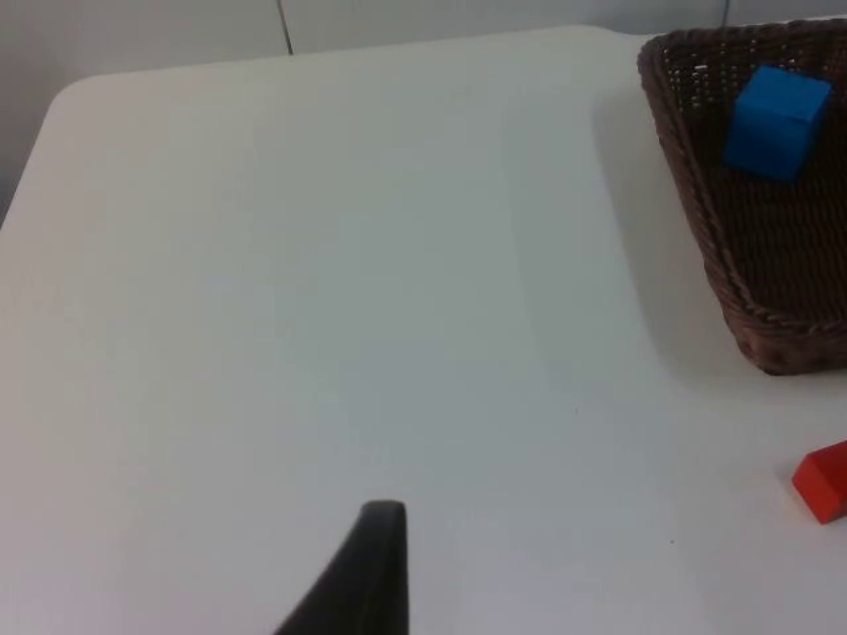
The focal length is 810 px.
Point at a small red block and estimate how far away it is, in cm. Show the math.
Pixel: (818, 479)
Endpoints: (819, 450), (819, 521)
Size in pixels = 521 - 450 = 71 px
Real size ≈ 3.7 cm
Depth = focal length × real size / size in pixels = 810 × 3.7 / 71 = 42.2 cm
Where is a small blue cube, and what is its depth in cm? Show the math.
Pixel: (777, 111)
Endpoints: (758, 174), (790, 73)
Size in pixels = √((790 - 758)² + (174 - 73)²) = 106 px
Real size ≈ 6.8 cm
Depth = focal length × real size / size in pixels = 810 × 6.8 / 106 = 52.0 cm
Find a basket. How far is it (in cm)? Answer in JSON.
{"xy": [772, 237], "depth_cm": 53.5}
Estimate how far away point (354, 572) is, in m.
0.123
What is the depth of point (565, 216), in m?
0.581
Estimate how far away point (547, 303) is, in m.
0.529
